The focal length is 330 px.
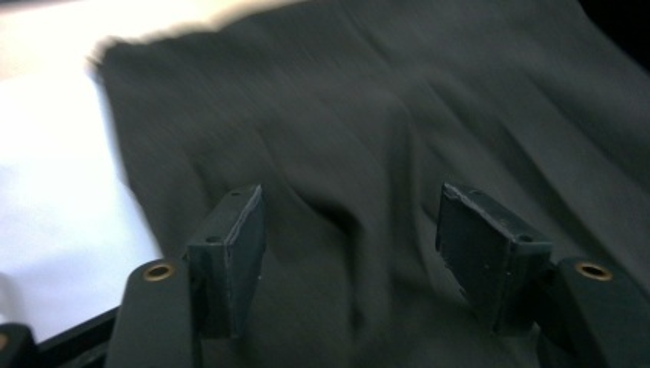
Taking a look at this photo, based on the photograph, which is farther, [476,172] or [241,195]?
[476,172]

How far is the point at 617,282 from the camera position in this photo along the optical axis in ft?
0.202

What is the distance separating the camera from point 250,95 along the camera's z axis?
0.858 ft

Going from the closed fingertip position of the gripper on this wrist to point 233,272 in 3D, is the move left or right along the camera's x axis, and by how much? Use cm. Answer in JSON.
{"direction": "left", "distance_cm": 3.0}

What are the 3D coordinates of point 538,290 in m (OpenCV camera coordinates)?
(0.045, 0.022, 0.069)

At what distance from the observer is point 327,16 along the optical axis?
29.6 cm

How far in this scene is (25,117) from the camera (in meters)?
0.231

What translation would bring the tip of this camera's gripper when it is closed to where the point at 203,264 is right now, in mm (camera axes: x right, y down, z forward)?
(-35, 10, -43)

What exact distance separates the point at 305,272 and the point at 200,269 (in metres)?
0.143

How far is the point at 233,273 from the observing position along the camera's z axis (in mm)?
74

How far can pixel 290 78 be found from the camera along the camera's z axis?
27.2 centimetres

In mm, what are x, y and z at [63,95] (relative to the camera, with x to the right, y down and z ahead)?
(-193, -65, 243)

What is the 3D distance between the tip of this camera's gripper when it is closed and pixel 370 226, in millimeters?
108

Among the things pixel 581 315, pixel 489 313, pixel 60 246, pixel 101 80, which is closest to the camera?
pixel 581 315

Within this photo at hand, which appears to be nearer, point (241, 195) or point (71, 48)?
point (241, 195)

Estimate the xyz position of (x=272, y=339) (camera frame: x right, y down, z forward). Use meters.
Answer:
(-0.030, 0.089, 0.189)

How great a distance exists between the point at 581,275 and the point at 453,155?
0.632 feet

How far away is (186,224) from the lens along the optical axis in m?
0.212

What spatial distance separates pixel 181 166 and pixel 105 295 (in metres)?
0.091

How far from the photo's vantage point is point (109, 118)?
0.797 feet

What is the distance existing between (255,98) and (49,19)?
206 millimetres

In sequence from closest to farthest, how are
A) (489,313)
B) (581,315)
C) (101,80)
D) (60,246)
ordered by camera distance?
(581,315)
(489,313)
(60,246)
(101,80)

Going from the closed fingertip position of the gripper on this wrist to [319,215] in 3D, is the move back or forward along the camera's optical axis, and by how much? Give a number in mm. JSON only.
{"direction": "forward", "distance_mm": 112}

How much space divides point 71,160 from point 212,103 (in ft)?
0.337

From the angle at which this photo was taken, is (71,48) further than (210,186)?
Yes

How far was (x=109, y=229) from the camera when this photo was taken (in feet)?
0.704
